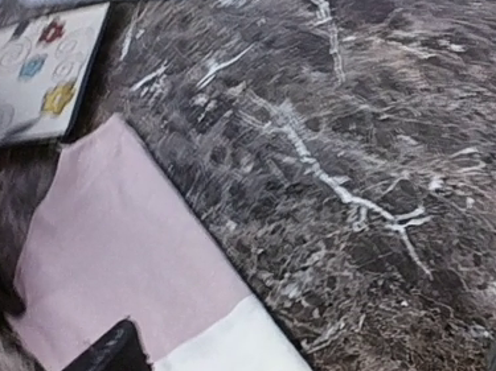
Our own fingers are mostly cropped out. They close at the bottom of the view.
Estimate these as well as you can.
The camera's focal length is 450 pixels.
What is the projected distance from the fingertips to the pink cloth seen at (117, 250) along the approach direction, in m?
0.190 m
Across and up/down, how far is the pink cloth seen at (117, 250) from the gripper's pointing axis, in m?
Left by 0.154 m / down by 0.129 m
